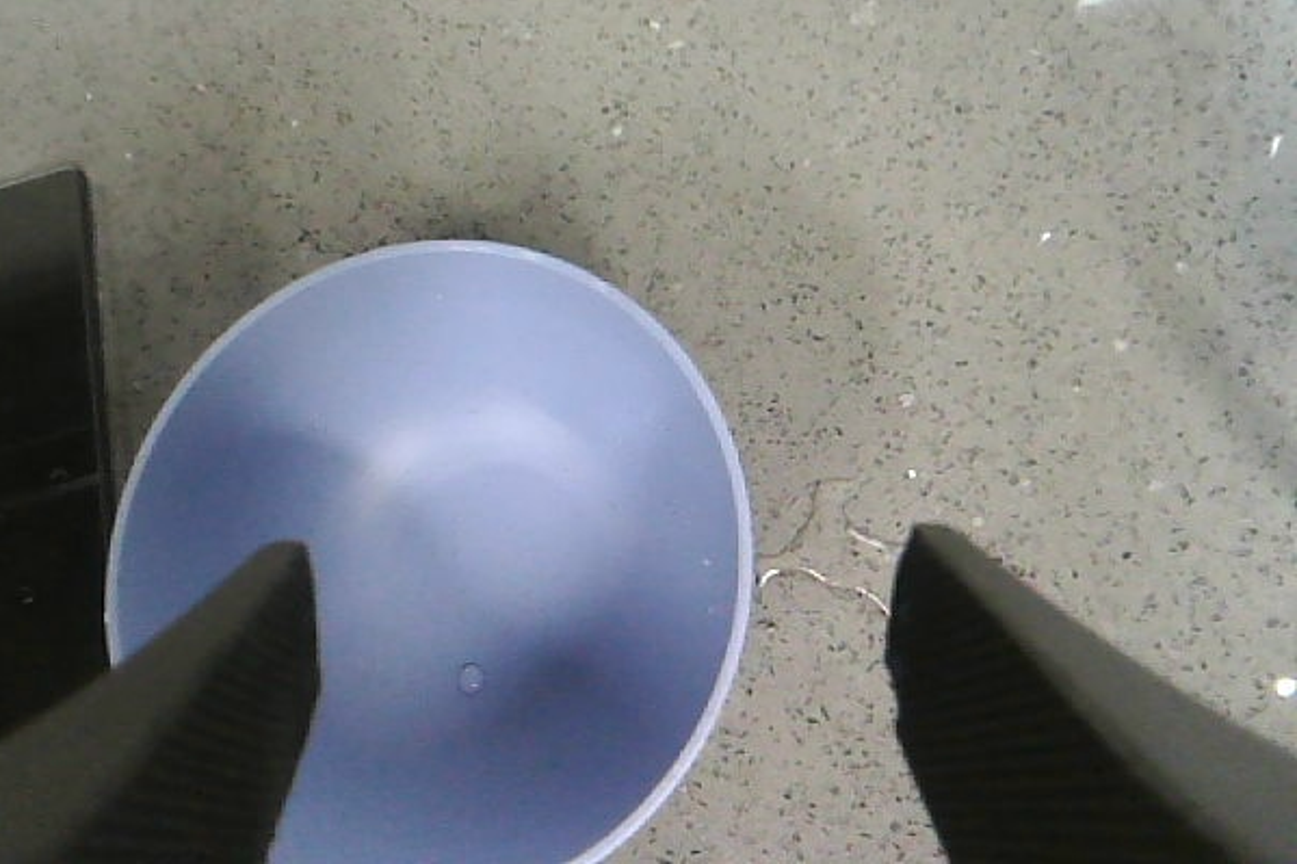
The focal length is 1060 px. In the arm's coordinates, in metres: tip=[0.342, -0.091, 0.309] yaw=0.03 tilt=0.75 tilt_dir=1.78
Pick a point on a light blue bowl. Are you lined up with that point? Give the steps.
Light blue bowl: pixel (434, 540)
Going straight down, the gripper lands at: (716, 674)
Gap right in the image ≈ -0.084 m
Gap up in the image ≈ 0.043 m
Image right, in the arm's axes = (cos(yaw), sin(yaw)) = (cos(0.03), sin(0.03)) = (1.000, 0.030)
Image up, in the arm's axes = (-sin(yaw), cos(yaw)) = (-0.030, 1.000)
Move = gap right × image right + gap up × image up = -0.084 × (1.000, 0.030) + 0.043 × (-0.030, 1.000) = (-0.085, 0.040) m
New position = tip + move = (0.342, -0.091) + (-0.085, 0.040) = (0.257, -0.051) m
Distance to move = √((-0.085)² + 0.040²) = 0.094 m
Lined up (within 0.02 m)? 0.094 ≥ 0.02, so no
